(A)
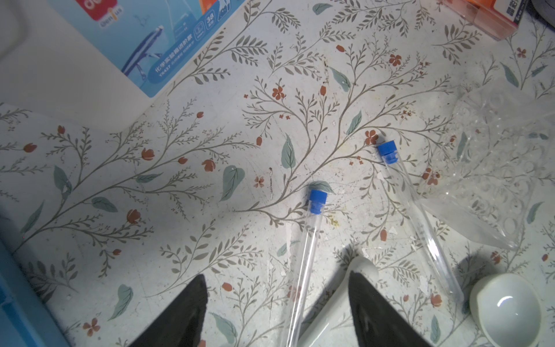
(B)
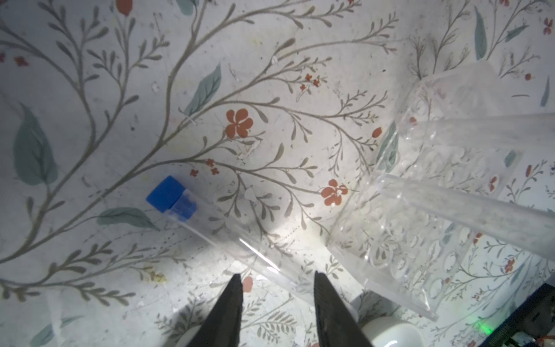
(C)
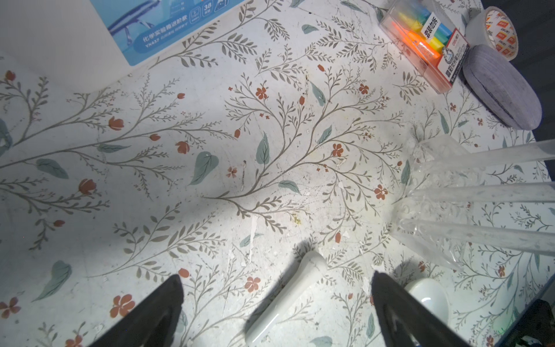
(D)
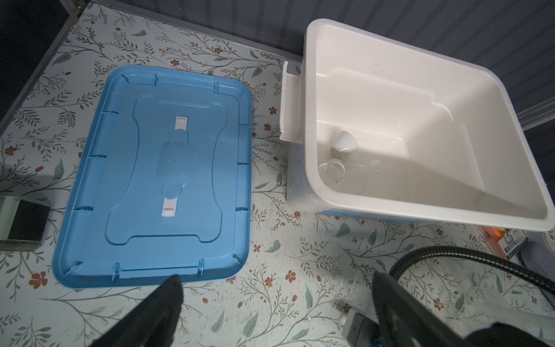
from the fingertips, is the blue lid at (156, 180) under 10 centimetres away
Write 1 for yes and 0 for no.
0
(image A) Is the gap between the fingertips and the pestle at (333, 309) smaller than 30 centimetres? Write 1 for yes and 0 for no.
1
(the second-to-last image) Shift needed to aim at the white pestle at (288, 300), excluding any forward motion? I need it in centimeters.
Right 1.1 centimetres, down 9.1 centimetres
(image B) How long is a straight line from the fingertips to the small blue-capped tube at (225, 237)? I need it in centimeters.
4.1 centimetres
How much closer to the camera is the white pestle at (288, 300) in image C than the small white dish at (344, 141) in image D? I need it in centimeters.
18.8 centimetres
